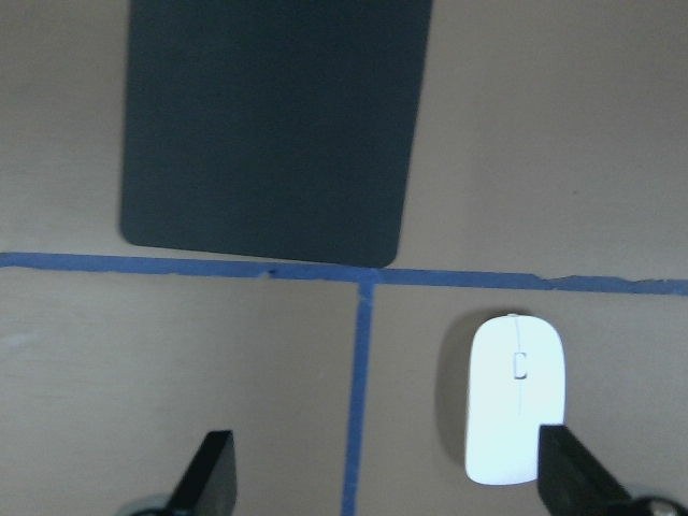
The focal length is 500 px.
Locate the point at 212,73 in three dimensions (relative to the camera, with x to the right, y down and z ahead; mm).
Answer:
(-73, -101, 273)

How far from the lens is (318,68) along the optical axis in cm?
27.4

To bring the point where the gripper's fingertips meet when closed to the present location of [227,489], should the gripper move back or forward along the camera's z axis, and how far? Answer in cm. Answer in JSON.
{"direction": "back", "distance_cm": 2.3}

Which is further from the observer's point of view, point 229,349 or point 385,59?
point 229,349

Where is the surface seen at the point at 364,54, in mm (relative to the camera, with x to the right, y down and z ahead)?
(10, -112, 275)

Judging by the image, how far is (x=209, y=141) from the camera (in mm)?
280

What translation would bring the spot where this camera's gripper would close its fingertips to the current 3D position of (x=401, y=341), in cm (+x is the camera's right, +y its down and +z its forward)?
(2.2, -0.6, 14.8)

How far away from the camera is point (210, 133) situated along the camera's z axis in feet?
0.92

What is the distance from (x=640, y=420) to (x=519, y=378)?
3.94 inches

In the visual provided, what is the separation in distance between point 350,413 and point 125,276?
0.16 m

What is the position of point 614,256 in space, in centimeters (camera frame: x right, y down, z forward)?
(16.3, -0.1, 30.4)

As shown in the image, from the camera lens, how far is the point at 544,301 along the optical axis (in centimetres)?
30.8

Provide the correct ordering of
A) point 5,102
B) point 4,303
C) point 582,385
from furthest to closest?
point 582,385 > point 4,303 > point 5,102

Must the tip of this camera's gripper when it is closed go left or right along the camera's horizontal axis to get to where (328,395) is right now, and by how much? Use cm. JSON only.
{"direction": "left", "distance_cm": 2.3}

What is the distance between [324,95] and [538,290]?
0.567 ft

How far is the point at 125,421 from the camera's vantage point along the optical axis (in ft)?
1.02

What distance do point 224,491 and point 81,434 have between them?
0.744ft

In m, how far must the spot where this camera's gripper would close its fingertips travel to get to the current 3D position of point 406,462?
0.18

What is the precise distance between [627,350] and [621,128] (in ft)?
0.45

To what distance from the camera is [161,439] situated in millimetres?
313

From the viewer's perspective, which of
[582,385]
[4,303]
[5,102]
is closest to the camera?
[5,102]

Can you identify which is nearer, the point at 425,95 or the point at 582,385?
the point at 425,95

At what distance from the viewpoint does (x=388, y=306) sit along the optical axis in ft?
1.00

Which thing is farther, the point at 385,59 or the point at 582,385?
the point at 582,385

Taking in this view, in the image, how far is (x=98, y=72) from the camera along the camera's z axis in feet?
0.89

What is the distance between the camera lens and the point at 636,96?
0.29 meters

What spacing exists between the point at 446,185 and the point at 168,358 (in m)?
0.20
